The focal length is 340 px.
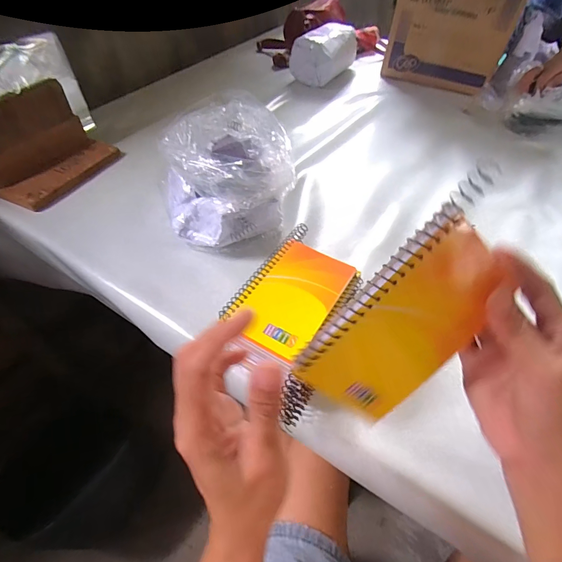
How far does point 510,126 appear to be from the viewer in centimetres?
76.2

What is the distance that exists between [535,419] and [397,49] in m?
0.960

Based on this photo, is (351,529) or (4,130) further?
(351,529)

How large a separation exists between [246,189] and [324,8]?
920 mm

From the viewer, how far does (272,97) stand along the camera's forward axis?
0.866 metres

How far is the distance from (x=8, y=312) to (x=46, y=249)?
403 mm

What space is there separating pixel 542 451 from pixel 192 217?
451 mm

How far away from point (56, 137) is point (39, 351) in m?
0.532

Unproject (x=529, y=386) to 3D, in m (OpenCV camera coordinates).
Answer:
(0.143, 0.061, 0.197)

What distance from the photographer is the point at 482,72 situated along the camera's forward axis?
821mm

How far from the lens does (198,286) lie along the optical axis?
0.490 metres

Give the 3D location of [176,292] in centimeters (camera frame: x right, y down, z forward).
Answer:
(-14.7, 1.6, 48.1)

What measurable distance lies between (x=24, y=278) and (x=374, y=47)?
112.7cm

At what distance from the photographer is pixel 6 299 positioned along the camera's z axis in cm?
79.0

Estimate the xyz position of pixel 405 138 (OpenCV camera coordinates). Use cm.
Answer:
(27.3, -31.3, 75.3)

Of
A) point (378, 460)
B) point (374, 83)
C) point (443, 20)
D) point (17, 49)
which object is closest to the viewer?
point (378, 460)

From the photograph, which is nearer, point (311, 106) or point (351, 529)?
point (311, 106)

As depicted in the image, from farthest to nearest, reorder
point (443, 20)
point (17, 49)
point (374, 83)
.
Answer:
1. point (374, 83)
2. point (443, 20)
3. point (17, 49)

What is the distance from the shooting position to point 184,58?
3.268ft

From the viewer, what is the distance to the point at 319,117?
2.708ft

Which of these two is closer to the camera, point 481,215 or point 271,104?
point 481,215

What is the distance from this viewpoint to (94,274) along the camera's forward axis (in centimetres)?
49.5

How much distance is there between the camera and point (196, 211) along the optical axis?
48.7cm
